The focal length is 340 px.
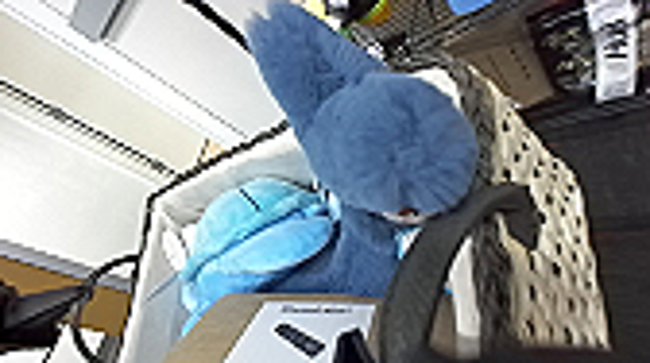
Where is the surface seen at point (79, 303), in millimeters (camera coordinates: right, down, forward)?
(-235, 119, 335)

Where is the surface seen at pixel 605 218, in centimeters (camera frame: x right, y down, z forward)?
(55.5, 6.5, 64.3)

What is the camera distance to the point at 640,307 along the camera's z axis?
54.9 centimetres

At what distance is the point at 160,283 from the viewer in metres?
0.34

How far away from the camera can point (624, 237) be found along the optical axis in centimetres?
60.7

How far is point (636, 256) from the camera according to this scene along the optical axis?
583 mm

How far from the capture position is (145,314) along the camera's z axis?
1.044 ft

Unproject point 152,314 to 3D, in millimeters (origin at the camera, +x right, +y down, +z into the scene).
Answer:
(-155, 124, 320)

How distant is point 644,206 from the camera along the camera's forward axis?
23.96 inches

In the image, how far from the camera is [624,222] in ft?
2.03

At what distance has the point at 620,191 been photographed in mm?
645

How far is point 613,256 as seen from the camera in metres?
0.61
